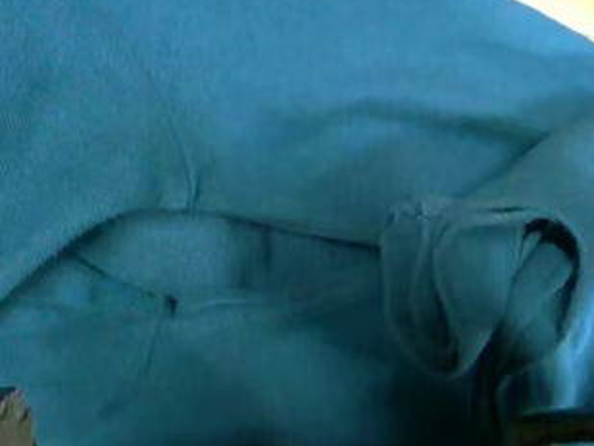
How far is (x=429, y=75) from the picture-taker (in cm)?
24.4

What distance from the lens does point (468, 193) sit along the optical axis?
0.247 meters

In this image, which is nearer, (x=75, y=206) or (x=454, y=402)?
(x=75, y=206)

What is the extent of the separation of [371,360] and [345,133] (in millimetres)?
87

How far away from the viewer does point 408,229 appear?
233mm

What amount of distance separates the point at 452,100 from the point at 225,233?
10.8cm

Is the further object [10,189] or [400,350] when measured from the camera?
[400,350]

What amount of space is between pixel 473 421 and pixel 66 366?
0.154 meters

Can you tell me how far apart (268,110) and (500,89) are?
108 mm

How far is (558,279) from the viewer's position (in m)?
0.222

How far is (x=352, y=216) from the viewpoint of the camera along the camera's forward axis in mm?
232

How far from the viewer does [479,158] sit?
25.2 cm

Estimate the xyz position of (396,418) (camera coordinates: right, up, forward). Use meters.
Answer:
(0.039, -0.076, 0.244)

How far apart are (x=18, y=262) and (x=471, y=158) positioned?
170mm

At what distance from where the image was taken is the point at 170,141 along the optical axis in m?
0.192

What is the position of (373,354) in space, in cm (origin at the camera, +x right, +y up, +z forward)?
(3.0, -5.0, 24.0)

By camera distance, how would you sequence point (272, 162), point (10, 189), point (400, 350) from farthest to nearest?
point (400, 350) → point (272, 162) → point (10, 189)

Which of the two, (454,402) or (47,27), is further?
(454,402)

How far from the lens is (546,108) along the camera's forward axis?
0.270m

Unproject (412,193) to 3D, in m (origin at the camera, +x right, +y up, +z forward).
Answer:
(0.045, 0.012, 0.240)

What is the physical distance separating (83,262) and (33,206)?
0.082 feet

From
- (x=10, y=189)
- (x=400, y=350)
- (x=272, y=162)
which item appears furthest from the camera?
(x=400, y=350)

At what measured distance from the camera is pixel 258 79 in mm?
213
